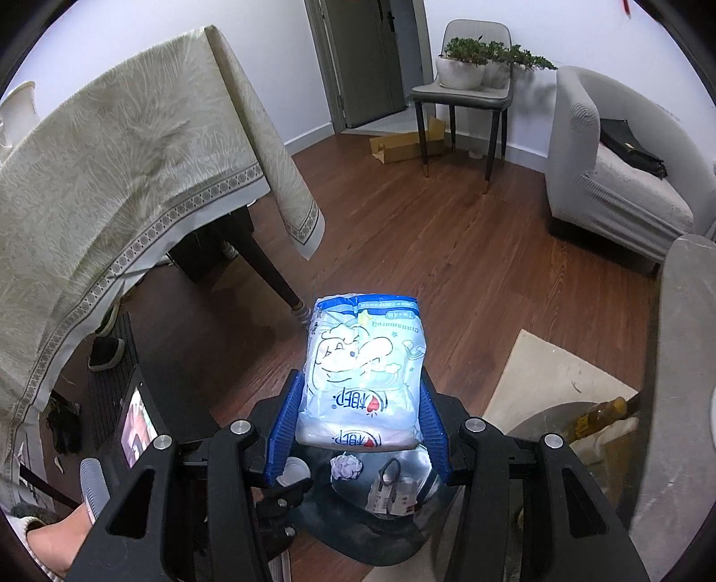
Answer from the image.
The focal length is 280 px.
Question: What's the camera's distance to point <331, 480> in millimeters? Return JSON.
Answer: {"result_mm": 479}

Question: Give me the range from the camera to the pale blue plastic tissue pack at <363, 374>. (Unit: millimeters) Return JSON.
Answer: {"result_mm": 108}

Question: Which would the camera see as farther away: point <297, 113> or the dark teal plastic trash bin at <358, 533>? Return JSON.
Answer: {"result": "point <297, 113>"}

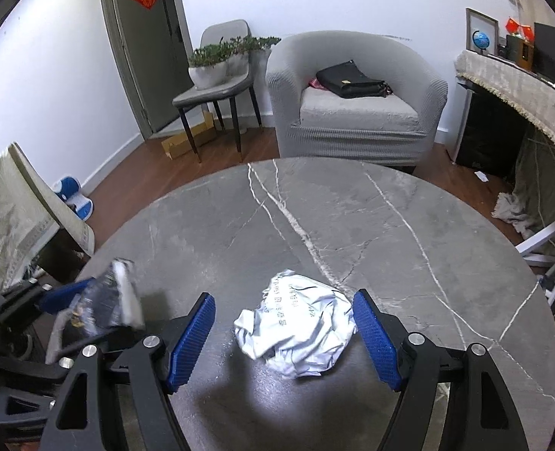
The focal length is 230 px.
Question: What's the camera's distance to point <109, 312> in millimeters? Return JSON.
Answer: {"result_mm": 101}

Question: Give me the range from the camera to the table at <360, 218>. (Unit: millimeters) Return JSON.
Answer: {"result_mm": 191}

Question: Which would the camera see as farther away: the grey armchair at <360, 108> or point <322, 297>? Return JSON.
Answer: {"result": "grey armchair at <360, 108>"}

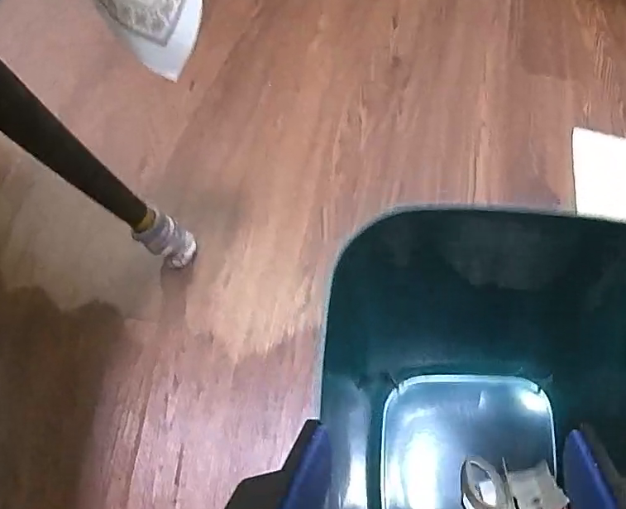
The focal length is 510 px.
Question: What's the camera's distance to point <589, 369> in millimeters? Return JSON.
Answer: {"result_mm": 389}

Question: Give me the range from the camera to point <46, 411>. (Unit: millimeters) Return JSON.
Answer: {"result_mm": 574}

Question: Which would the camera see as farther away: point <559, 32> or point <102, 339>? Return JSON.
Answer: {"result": "point <559, 32>"}

